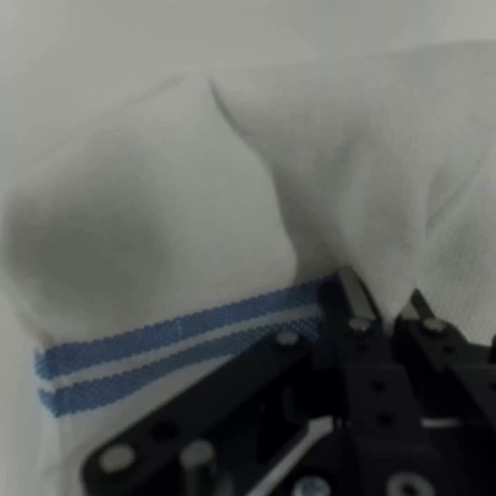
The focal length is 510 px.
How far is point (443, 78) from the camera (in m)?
0.153
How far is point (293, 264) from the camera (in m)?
0.163
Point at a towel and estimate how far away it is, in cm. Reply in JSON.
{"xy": [269, 174], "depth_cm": 15.7}
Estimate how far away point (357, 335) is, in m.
0.122
